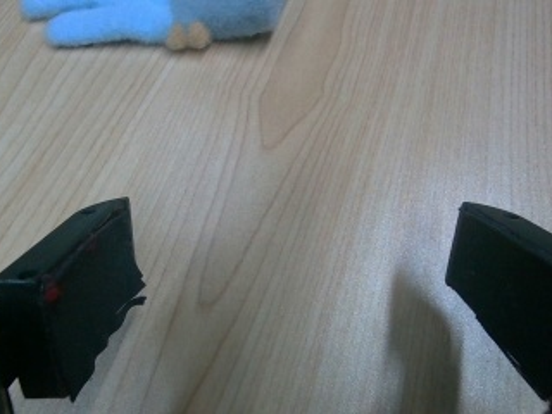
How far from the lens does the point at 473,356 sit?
3.97 inches

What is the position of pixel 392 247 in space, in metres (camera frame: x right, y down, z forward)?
(0.035, 0.012, 0.116)

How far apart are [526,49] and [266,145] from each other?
0.116 metres

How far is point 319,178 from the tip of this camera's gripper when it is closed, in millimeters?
25

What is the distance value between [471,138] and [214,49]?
108 millimetres

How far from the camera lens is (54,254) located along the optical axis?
65 millimetres

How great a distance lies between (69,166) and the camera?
0.132 metres

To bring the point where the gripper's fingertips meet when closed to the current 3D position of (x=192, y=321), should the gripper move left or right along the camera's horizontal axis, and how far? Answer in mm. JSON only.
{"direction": "left", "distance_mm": 28}

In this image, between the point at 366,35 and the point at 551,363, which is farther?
the point at 366,35

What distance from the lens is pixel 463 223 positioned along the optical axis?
88mm

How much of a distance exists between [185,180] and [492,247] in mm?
92

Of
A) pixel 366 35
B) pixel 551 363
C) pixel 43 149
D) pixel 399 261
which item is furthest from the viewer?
pixel 366 35

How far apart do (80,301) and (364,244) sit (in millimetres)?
80

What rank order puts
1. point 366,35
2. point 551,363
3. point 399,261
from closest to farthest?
point 551,363
point 399,261
point 366,35

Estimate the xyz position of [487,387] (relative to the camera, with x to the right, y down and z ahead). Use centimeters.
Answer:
(5.4, 4.6, 9.7)

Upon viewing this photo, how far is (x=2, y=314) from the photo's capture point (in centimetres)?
5.9

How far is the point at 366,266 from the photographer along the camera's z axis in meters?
0.113

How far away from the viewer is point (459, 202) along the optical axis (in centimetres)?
12.3

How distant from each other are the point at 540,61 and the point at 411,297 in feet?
0.380

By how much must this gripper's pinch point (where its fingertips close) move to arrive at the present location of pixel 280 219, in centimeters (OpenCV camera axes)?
(-0.2, -0.3, 0.7)

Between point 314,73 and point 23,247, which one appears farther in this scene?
point 314,73

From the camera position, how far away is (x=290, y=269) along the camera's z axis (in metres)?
0.113

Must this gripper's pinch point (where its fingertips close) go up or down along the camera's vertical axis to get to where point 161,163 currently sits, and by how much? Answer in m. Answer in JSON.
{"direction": "up", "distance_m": 0.023}

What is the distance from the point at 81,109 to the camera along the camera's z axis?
146 mm

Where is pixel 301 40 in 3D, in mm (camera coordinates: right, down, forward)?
(11, -72, 162)

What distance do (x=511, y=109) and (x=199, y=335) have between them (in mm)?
135
